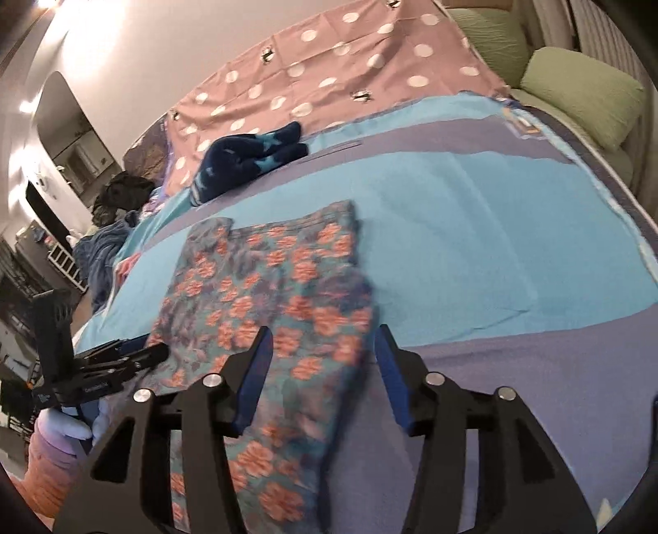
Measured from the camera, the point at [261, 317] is 7.3 inches away.
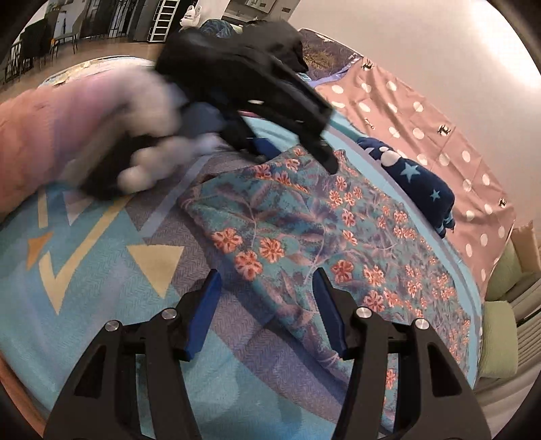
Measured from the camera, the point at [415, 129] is 33.1 inches away.
